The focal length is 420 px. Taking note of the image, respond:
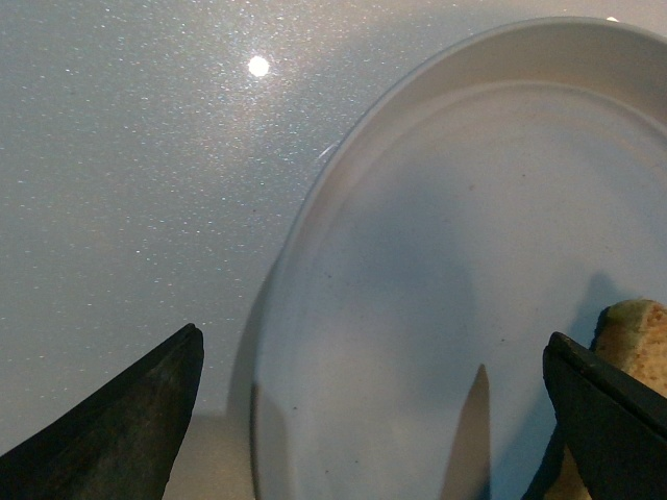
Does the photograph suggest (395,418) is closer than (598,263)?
Yes

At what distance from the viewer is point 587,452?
86 mm

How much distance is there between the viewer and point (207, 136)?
4.59 inches

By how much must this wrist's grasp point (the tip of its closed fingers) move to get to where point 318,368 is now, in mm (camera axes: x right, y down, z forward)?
(-13, 8, 6)

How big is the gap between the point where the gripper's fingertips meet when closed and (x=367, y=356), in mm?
11

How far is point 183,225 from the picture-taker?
11.4cm

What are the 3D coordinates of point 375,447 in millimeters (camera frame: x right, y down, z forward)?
(12, 51, 111)

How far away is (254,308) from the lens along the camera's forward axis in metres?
0.112

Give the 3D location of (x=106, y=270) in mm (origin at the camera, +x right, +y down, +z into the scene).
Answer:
(-60, 4, 109)

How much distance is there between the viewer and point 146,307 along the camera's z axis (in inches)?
4.34

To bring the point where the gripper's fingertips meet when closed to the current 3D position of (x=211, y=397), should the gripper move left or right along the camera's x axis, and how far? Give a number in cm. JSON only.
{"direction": "left", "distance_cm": 4.1}

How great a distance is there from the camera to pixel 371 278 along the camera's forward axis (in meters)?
0.113

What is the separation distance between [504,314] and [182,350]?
3.57 inches

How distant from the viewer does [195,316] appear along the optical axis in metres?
0.111

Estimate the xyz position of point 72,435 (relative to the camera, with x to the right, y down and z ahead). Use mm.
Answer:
(-41, 28, 65)

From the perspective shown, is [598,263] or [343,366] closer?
[343,366]

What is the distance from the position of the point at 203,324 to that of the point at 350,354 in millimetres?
40

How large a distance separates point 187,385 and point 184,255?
0.038 meters

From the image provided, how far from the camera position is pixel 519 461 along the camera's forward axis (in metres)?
0.122

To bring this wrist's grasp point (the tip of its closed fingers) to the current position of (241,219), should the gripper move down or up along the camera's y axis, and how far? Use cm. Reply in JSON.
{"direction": "up", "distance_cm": 3.2}

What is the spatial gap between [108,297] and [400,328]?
0.257ft

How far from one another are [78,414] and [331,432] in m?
0.060

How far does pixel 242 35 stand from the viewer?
0.118m

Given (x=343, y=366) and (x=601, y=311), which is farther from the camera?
(x=601, y=311)

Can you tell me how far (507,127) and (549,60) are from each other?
22mm
